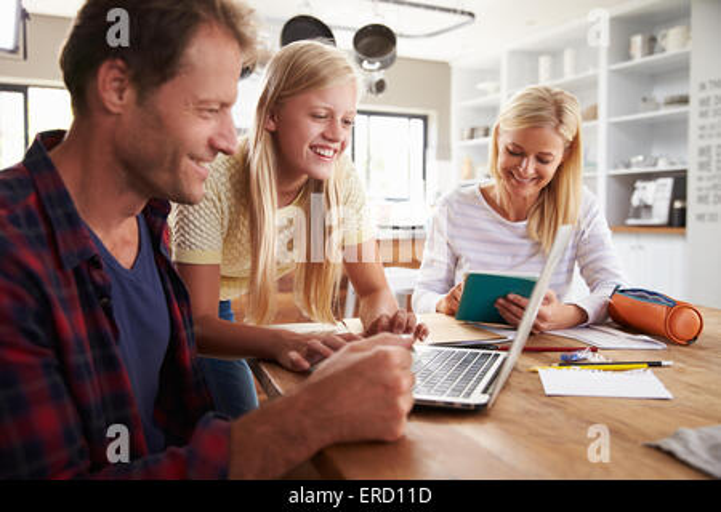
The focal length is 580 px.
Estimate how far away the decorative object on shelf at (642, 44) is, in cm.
455.1
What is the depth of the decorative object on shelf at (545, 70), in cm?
552.0
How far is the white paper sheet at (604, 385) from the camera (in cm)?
90.8
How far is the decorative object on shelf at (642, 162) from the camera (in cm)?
460.5
